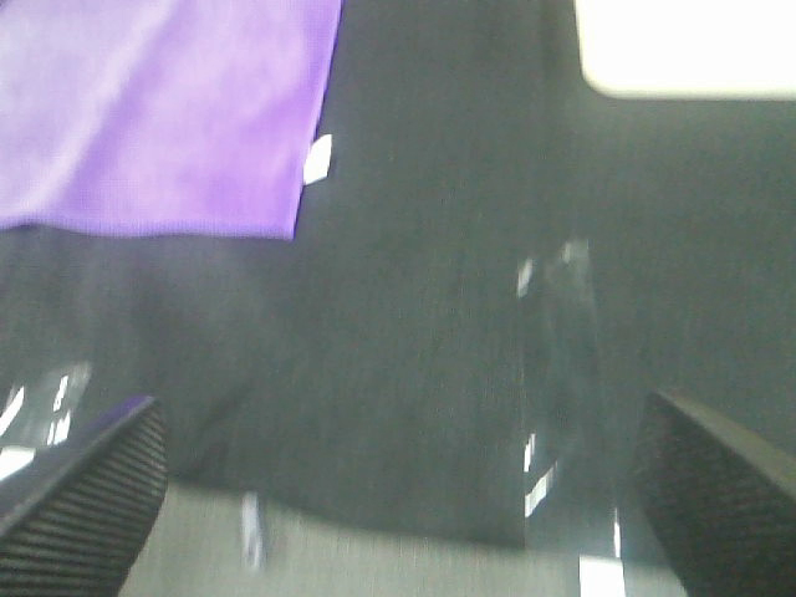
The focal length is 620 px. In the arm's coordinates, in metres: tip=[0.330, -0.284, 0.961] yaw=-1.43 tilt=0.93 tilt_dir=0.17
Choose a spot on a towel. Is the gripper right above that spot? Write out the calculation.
Towel: pixel (161, 113)
Where the gripper would land: (404, 580)
Gap right in the image: about -0.179 m
Gap up in the image: about 0.323 m
Image right, in the arm's axes = (cos(yaw), sin(yaw)) = (cos(-1.43), sin(-1.43)) = (0.140, -0.990)
Image up, in the arm's axes = (-sin(yaw), cos(yaw)) = (0.990, 0.140)
Move = gap right * image right + gap up * image up = -0.179 * (0.140, -0.990) + 0.323 * (0.990, 0.140) = (0.295, 0.222) m
Goal = tip + move = (0.330, -0.284) + (0.295, 0.222) = (0.625, -0.062) m
Distance to move = sqrt(0.295^2 + 0.222^2) = 0.369 m
Lined up (within 0.02 m)? 0.369 >= 0.02, so no
